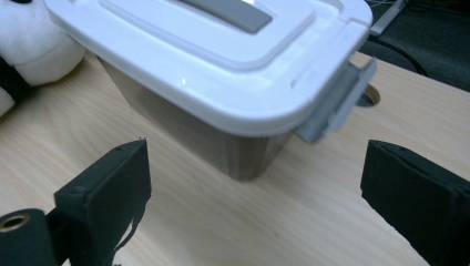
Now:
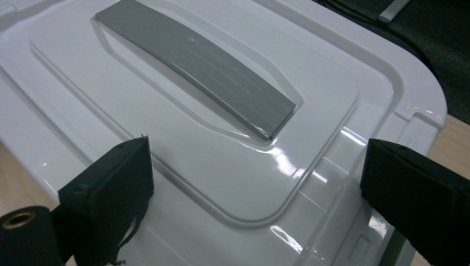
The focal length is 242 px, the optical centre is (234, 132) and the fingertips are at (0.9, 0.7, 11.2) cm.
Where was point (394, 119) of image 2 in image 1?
[337, 22]
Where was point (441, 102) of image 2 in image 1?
[368, 13]
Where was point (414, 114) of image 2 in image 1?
[350, 18]
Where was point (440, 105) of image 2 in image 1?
[368, 15]
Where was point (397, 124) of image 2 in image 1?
[339, 24]
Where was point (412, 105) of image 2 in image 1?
[348, 14]
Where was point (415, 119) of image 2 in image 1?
[351, 22]
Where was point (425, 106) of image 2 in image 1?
[357, 15]
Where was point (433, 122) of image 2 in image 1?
[363, 22]
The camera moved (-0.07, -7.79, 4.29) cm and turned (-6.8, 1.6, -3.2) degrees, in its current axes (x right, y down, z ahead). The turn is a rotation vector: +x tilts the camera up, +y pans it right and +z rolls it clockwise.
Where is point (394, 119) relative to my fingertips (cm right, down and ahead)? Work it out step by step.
In image 1: (337, 22)
Lens distortion: small
Corrected for the turn = (337, 22) rotated by (6.8, -1.6, 3.2) degrees = (342, -7)
Shift in y = -7 − 119 = -126 px
Pixels from centre = -7 − 132 = -139 px
Depth = (focal length × move down − pixels from centre × move ahead) / shift = (242 × (-7.79) − (-139) × 4.29) / (-126) = (-1885.18 − (-596.31)) / (-126) = -1288.87 / (-126) = 10.2 cm
Right of the camera = (x − centre x) × depth / focal length = (394 − 234) × 10.2 / 242 = 6.7 cm
Down from the camera = (y − centre y) × depth / focal length = (119 − 132) × 10.2 / 242 = -0.5 cm
Offset = (right, down, depth) − fingertips = (6.7, -0.5, 10.2) − (0.9, 0.7, 11.2) = (5.8, -1.2, -1.0) cm
Between the fingers? no
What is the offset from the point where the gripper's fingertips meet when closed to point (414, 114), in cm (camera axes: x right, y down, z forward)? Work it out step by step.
In image 1: (350, 18)
Lens distortion: small
Corrected for the turn = (350, 18) rotated by (6.8, -1.6, 3.2) degrees = (356, -10)
Shift in y = -10 − 114 = -124 px
Pixels from centre = -10 − 132 = -142 px
Depth = (focal length × move down − pixels from centre × move ahead) / shift = (242 × (-7.79) − (-142) × 4.29) / (-124) = (-1885.18 − (-609.18)) / (-124) = -1276 / (-124) = 10.3 cm
Right of the camera = (x − centre x) × depth / focal length = (414 − 234) × 10.3 / 242 = 7.7 cm
Down from the camera = (y − centre y) × depth / focal length = (114 − 132) × 10.3 / 242 = -0.8 cm
Offset = (right, down, depth) − fingertips = (7.7, -0.8, 10.3) − (0.9, 0.7, 11.2) = (6.8, -1.5, -0.9) cm
Between the fingers? no
